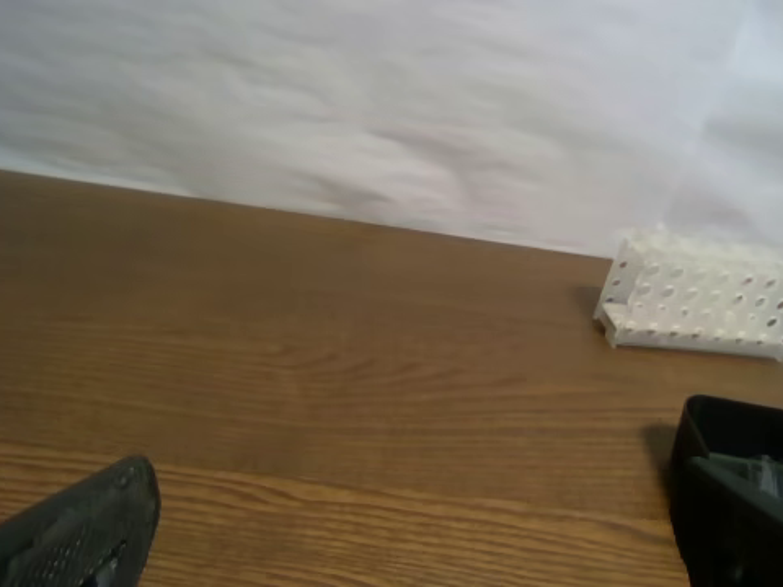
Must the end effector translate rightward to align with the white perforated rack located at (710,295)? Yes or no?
yes
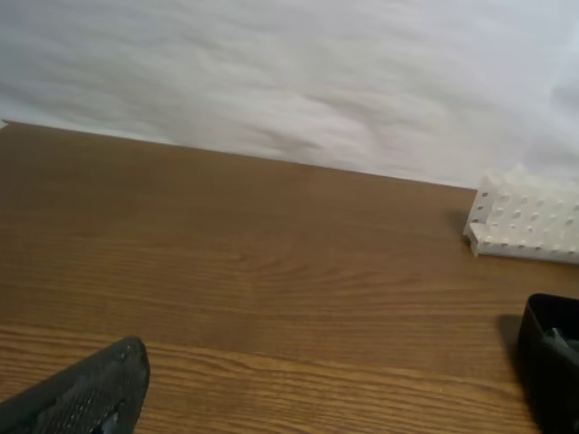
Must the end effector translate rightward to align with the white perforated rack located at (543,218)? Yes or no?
yes
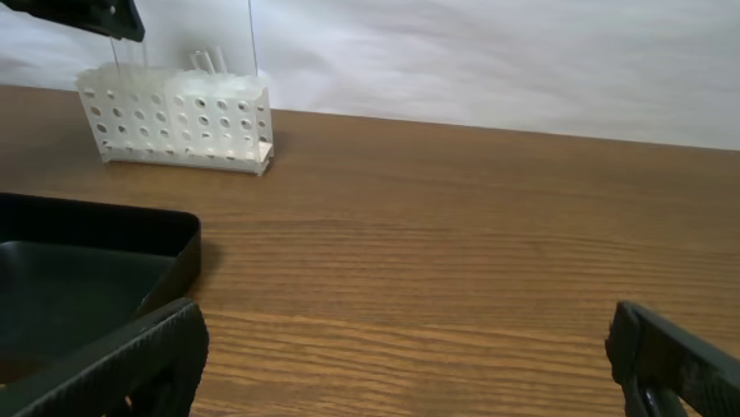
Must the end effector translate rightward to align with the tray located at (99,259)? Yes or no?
no
